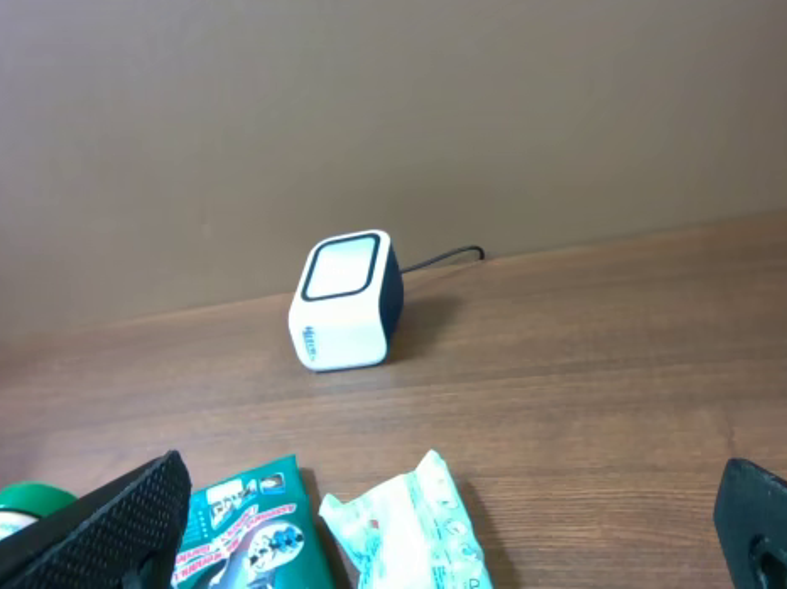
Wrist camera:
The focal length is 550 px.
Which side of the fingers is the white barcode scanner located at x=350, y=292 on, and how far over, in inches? left by 3.7
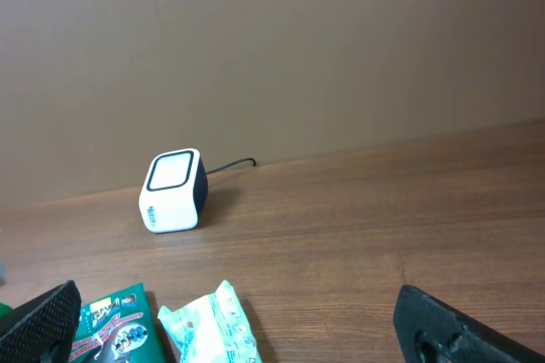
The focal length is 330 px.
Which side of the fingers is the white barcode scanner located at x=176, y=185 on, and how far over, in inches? left by 3.7
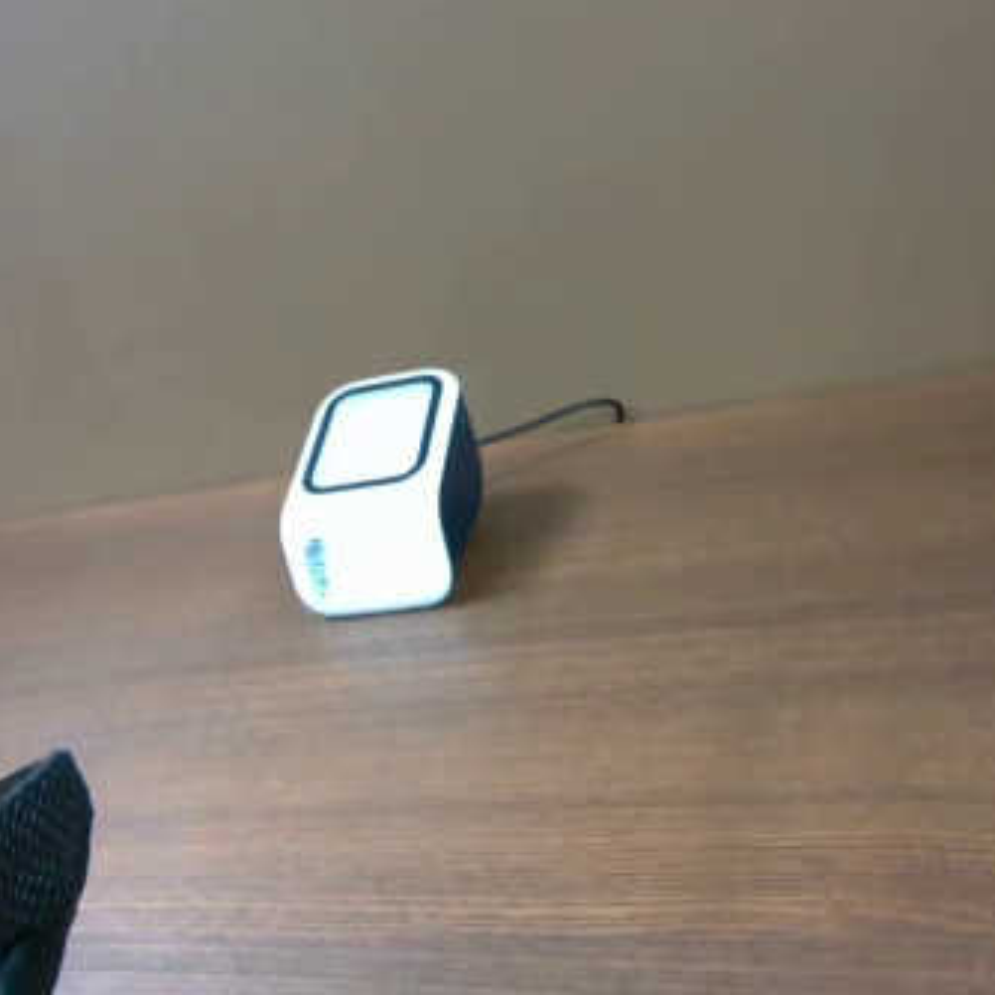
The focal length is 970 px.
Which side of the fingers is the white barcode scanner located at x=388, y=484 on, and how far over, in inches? left by 3.4
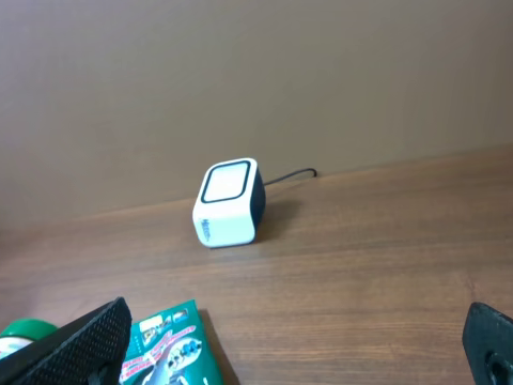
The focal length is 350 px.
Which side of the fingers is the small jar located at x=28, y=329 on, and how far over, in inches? left by 10.5
